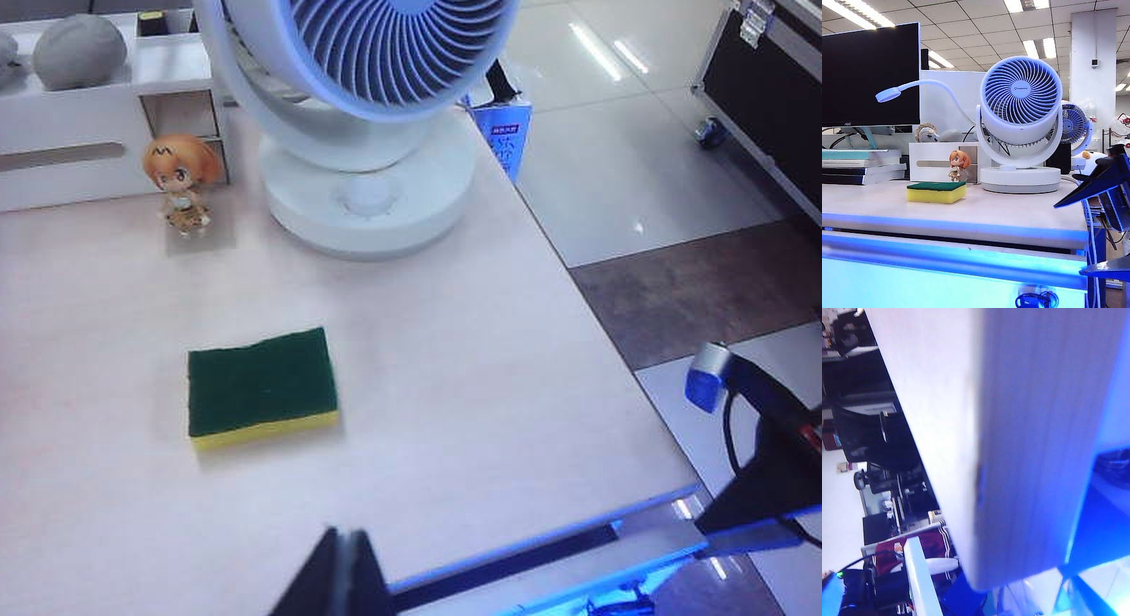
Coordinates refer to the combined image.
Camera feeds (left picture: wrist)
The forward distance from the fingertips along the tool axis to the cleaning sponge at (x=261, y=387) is 0.303 m.
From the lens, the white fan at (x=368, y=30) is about 0.435 m away.
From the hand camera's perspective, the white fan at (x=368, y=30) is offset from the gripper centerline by 0.010 m up.
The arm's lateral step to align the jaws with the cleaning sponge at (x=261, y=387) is 0.100 m left.
